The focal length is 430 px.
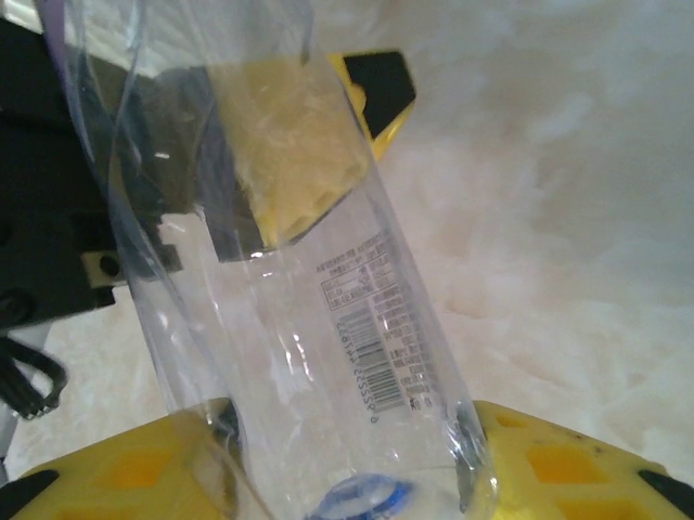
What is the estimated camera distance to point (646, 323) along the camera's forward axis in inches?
5.72

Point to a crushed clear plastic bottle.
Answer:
(326, 314)

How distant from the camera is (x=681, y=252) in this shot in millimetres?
143

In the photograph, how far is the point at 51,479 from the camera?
6.2 centimetres

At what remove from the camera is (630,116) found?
0.529ft

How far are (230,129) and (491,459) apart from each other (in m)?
0.110

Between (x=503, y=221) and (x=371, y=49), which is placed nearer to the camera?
(x=503, y=221)

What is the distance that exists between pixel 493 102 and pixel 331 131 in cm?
11.2

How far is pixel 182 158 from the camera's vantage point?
0.124 meters

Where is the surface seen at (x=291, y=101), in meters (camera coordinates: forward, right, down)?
(0.127, -0.017, -0.049)

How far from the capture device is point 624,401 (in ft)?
0.475

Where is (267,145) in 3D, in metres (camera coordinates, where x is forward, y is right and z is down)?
(0.125, -0.024, -0.035)

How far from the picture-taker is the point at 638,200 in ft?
0.506

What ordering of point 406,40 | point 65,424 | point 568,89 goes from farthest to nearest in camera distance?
point 65,424 → point 406,40 → point 568,89

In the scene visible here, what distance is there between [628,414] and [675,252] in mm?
57

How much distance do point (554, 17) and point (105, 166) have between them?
0.193 meters

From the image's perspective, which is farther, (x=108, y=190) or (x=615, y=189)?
(x=615, y=189)

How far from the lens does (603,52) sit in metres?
0.172
